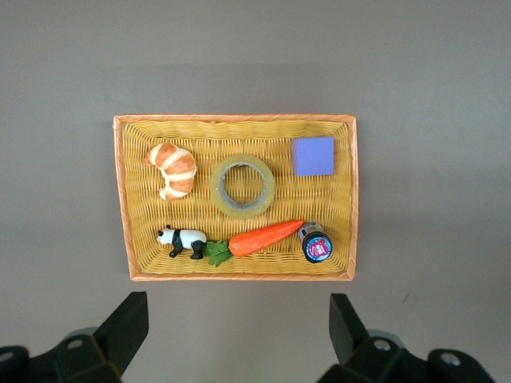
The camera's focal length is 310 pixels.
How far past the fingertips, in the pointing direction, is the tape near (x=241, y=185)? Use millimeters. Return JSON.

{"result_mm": 417}

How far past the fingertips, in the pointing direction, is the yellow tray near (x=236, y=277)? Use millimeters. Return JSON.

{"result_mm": 365}

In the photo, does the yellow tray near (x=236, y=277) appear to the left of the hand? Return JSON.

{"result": true}

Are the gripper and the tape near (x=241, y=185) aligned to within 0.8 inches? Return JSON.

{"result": false}

